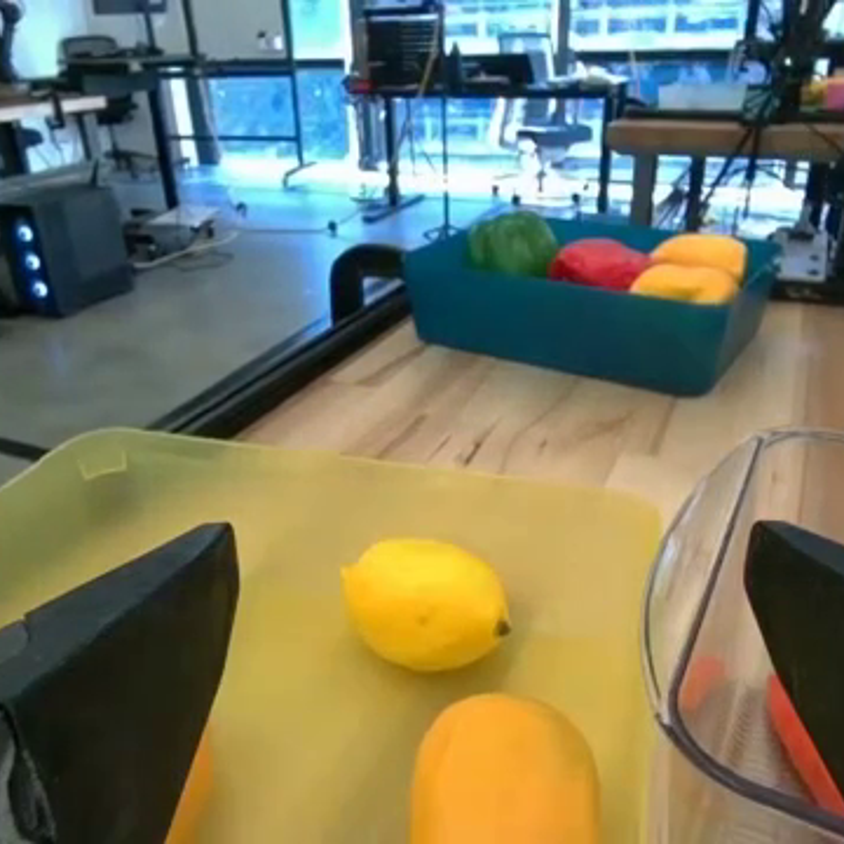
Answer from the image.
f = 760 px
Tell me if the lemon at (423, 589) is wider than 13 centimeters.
nope
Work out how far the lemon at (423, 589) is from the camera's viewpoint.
Depth: 275 millimeters.
